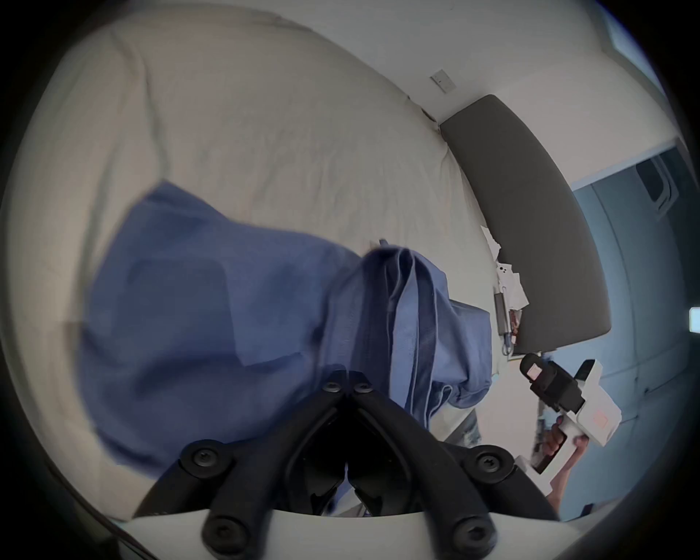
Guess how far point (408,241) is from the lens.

~28.2 cm.

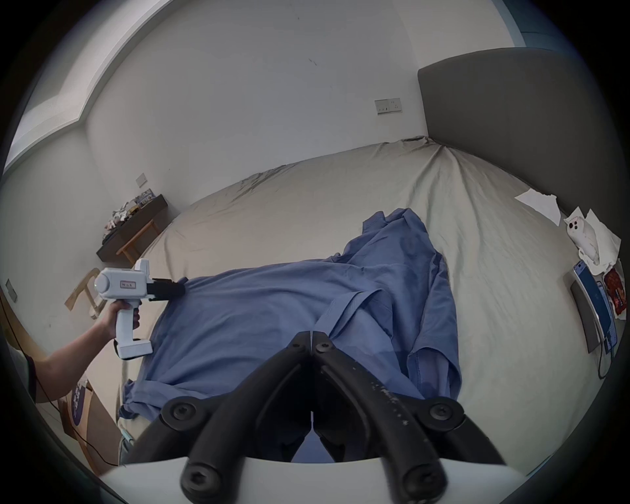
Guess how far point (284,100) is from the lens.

~92.1 cm.

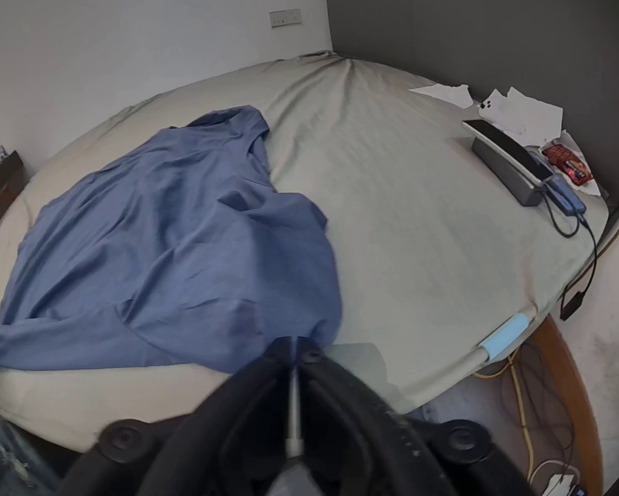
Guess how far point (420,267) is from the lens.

~19.8 cm.

